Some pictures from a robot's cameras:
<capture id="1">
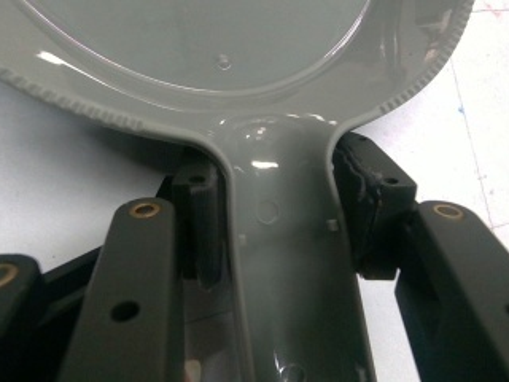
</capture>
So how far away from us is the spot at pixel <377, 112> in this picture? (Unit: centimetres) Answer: approximately 11 centimeters
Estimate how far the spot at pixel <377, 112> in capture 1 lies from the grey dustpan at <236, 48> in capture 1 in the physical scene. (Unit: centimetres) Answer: approximately 5 centimeters
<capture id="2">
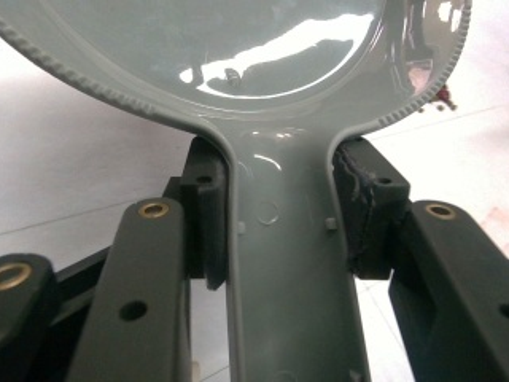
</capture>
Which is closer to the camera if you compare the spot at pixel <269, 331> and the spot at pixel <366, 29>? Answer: the spot at pixel <269, 331>
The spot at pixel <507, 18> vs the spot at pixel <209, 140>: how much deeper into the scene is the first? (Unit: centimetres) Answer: approximately 39 centimeters
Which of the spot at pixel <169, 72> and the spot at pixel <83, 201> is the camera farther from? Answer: the spot at pixel <83, 201>
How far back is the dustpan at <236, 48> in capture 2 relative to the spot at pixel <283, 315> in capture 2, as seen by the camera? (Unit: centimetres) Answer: approximately 4 centimeters
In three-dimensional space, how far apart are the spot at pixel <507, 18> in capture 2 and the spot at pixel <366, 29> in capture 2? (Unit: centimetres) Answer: approximately 51 centimeters
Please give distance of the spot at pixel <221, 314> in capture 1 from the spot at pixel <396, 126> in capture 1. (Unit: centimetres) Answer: approximately 9 centimeters
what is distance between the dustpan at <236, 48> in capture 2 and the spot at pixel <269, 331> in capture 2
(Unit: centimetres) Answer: approximately 10 centimeters
